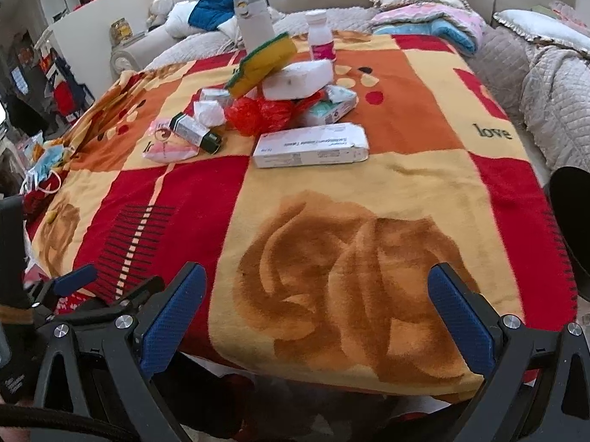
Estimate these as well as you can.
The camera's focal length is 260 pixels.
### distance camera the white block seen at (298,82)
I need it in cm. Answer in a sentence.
In camera coordinates, the white block seen at (298,82) has a depth of 26.3 cm.

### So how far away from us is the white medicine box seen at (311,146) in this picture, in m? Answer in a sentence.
The white medicine box seen at (311,146) sits 0.281 m from the camera.

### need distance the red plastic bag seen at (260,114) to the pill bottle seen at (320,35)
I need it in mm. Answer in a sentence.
In the real scene, the red plastic bag seen at (260,114) and the pill bottle seen at (320,35) are separated by 260 mm, point to point.

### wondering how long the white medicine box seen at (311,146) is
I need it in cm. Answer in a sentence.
A ruler laid along the white medicine box seen at (311,146) would read about 12.7 cm.

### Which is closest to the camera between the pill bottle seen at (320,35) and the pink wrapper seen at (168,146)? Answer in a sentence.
Comparing the pill bottle seen at (320,35) and the pink wrapper seen at (168,146), the smaller distance from the camera belongs to the pink wrapper.

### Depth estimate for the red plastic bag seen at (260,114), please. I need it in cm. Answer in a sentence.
The red plastic bag seen at (260,114) sits 29.1 cm from the camera.

